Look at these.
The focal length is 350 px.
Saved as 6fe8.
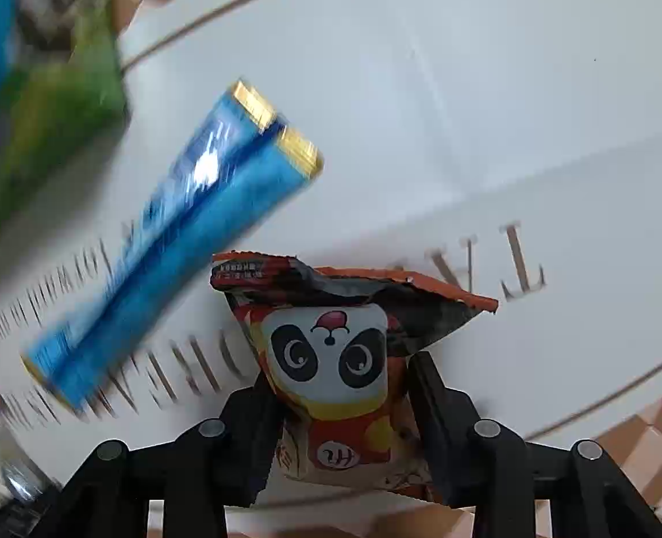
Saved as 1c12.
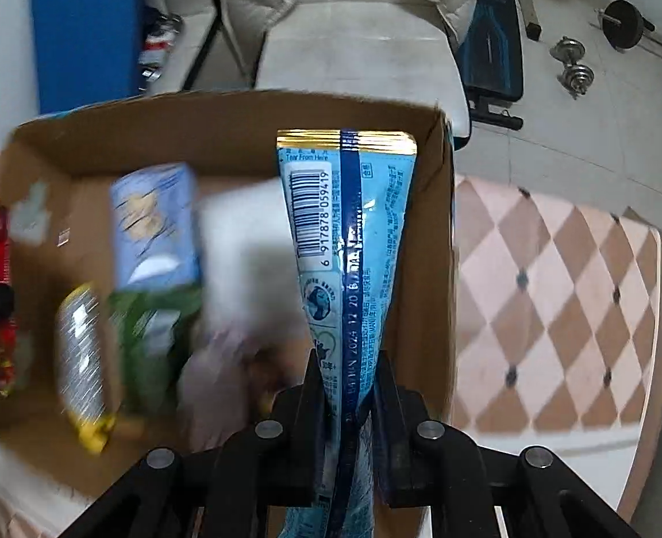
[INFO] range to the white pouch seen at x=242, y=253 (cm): 20.1
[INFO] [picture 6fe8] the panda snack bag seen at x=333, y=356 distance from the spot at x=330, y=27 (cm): 10.1
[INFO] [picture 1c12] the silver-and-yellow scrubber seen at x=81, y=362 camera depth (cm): 21.8
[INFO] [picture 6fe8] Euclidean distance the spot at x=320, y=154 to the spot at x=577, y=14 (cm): 11.7
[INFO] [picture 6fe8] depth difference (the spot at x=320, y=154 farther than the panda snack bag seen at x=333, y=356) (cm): 2.4
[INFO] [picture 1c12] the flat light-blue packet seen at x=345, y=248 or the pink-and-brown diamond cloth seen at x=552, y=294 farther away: pink-and-brown diamond cloth
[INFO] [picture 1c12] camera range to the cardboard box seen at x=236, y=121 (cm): 18.6
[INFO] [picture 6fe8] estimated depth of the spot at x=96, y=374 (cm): 12.5
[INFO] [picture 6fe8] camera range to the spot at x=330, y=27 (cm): 9.7
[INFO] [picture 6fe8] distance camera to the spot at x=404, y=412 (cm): 9.2
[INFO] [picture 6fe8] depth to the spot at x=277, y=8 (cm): 9.7
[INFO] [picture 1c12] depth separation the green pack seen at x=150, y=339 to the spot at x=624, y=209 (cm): 76.9
